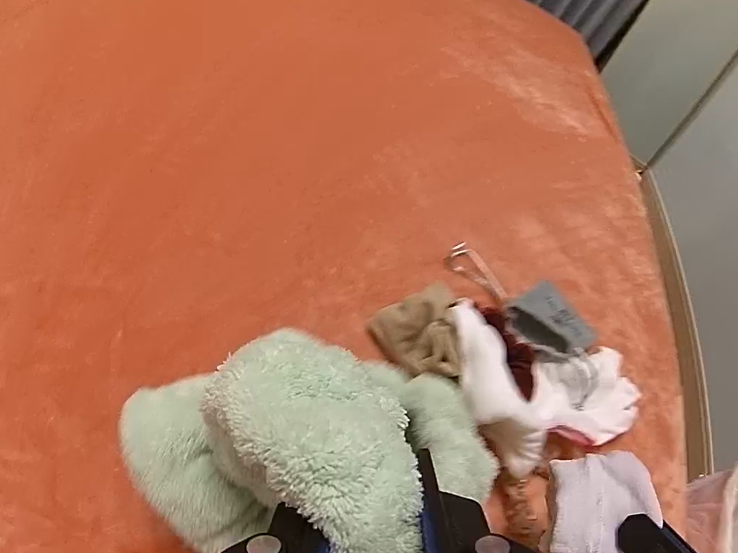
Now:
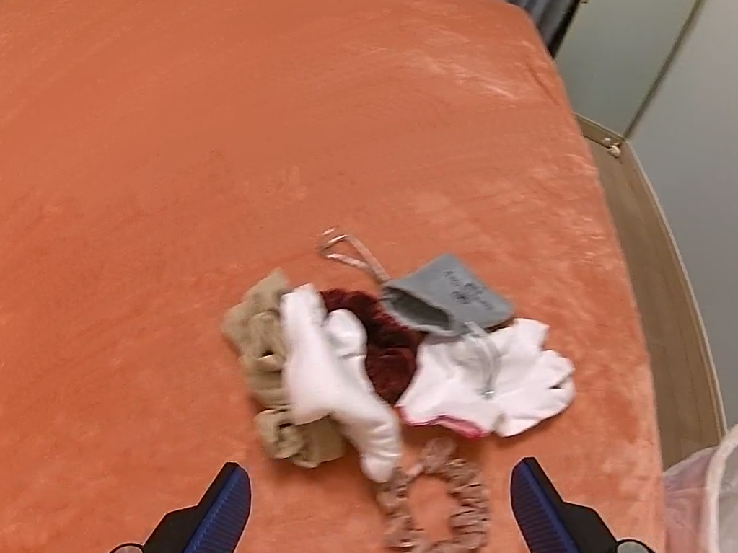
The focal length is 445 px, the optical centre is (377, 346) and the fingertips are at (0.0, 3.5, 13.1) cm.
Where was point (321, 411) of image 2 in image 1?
[499, 417]
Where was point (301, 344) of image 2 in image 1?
[479, 356]
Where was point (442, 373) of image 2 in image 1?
[550, 388]
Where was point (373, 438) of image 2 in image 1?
[525, 441]
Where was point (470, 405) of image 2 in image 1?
[578, 418]
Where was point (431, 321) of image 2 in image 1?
[547, 343]
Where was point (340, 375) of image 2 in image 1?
[511, 387]
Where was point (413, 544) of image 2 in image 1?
[530, 531]
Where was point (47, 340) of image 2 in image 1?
[179, 313]
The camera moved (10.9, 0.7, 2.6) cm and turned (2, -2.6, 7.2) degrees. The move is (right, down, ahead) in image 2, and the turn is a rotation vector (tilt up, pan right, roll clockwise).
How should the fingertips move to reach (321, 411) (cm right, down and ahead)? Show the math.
Same point in image 1: (499, 417)
Lens distortion: small
Without the rotation = (499, 417) rotated by (-2, 2.6, -7.2) degrees = (531, 417)
Parallax in x = 531 - 321 = 210 px
Pixels from centre = 531 - 377 = 154 px
Depth = (focal length * move right - pixels from centre * move ahead) / parallax = (445 * 10.9 - 154 * 2.6) / 210 = (4850.5 - 400.4) / 210 = 4450.1 / 210 = 21.2 cm
Right of the camera = (x - centre x) * depth / focal length = (321 - 377) * 21.2 / 445 = -2.7 cm
Down from the camera = (y - centre y) * depth / focal length = (411 - 346) * 21.2 / 445 = 3.1 cm
Offset = (right, down, depth) - fingertips = (-2.7, 3.1, 21.2) - (0.0, 3.5, 13.1) = (-2.7, -0.4, 8.1) cm
Would closing now pinch that exact spot? no
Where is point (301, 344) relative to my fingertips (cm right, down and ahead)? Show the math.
Same point in image 1: (479, 356)
Lens distortion: small
Without the rotation = (479, 356) rotated by (-2, 2.6, -7.2) degrees = (502, 357)
Parallax in x = 502 - 301 = 201 px
Pixels from centre = 502 - 377 = 125 px
Depth = (focal length * move right - pixels from centre * move ahead) / parallax = (445 * 10.9 - 125 * 2.6) / 201 = (4850.5 - 325) / 201 = 4525.5 / 201 = 22.5 cm
Right of the camera = (x - centre x) * depth / focal length = (301 - 377) * 22.5 / 445 = -3.8 cm
Down from the camera = (y - centre y) * depth / focal length = (344 - 346) * 22.5 / 445 = -0.1 cm
Offset = (right, down, depth) - fingertips = (-3.8, -0.1, 22.5) - (0.0, 3.5, 13.1) = (-3.8, -3.6, 9.4) cm
Would closing now pinch that exact spot? no
